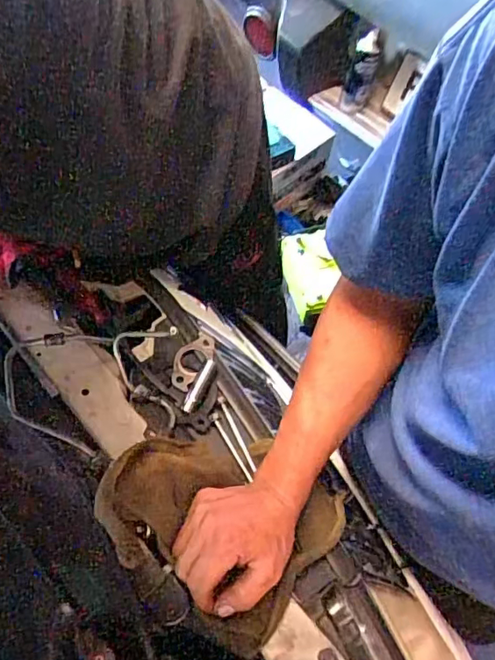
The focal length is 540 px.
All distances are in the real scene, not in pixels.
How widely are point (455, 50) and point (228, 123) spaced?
0.379m

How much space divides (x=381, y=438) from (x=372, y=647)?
0.194 metres

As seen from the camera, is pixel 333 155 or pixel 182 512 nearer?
pixel 182 512

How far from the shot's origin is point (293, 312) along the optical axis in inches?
66.98

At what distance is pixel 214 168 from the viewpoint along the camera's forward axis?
65.1 centimetres

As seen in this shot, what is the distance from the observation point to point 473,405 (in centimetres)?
30.8

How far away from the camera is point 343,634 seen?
0.480 metres

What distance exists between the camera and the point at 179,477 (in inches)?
19.42

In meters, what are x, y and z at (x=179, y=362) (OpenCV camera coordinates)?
(-0.078, 0.038, 0.606)

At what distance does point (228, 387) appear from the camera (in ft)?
1.978

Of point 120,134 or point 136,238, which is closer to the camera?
point 120,134

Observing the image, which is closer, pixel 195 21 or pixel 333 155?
pixel 195 21

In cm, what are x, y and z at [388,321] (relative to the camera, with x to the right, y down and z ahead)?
(11.7, -0.6, 46.7)

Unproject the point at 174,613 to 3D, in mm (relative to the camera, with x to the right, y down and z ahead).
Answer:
(-65, 254, 455)

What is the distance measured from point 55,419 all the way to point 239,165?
0.365 metres

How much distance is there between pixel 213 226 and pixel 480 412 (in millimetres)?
475

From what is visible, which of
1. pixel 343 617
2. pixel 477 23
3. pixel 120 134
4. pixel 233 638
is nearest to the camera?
pixel 477 23

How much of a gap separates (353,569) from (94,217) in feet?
1.568

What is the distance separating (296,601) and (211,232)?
45.2 centimetres

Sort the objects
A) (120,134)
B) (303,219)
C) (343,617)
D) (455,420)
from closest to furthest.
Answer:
(455,420) < (343,617) < (120,134) < (303,219)

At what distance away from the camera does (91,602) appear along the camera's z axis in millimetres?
444

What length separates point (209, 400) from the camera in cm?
58.2

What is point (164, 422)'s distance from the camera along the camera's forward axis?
0.561m
